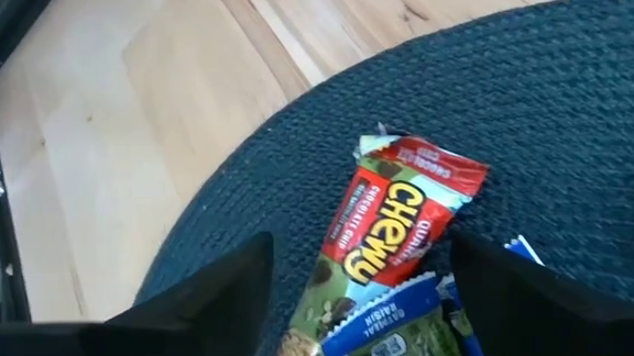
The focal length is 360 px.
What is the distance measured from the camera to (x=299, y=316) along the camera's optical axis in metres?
0.11

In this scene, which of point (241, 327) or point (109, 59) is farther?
point (109, 59)

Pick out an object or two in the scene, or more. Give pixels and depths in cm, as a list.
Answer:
- red Chewy bar (394, 222): 10.8 cm

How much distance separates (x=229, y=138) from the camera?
0.17 meters

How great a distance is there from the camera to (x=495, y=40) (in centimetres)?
11.9

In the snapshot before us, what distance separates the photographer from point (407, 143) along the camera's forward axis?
0.388 ft

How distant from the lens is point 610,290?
9.4 centimetres

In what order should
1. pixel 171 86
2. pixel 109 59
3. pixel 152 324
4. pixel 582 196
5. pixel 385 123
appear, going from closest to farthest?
pixel 152 324 < pixel 582 196 < pixel 385 123 < pixel 171 86 < pixel 109 59

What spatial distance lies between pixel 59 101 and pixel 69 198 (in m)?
0.07

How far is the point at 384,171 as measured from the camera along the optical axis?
4.53 inches

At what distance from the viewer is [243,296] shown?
0.256 feet

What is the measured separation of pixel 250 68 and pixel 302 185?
0.225ft

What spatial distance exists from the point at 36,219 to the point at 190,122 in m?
0.15

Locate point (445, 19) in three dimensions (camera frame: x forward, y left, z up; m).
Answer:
(0.132, -0.048, 0.060)

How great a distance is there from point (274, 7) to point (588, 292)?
0.17m

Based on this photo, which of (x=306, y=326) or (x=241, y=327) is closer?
(x=241, y=327)

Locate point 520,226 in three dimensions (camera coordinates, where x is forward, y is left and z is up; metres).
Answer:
(0.107, -0.063, -0.015)

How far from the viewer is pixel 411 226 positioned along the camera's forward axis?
0.11 m
